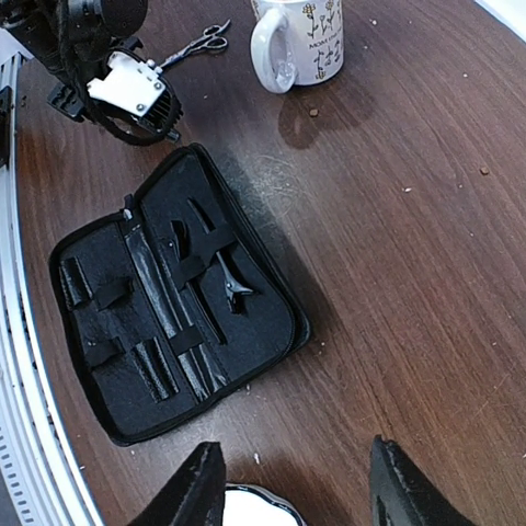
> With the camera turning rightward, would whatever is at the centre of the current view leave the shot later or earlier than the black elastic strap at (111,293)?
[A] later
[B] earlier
[A] later
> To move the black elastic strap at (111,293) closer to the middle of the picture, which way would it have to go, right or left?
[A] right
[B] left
[A] right
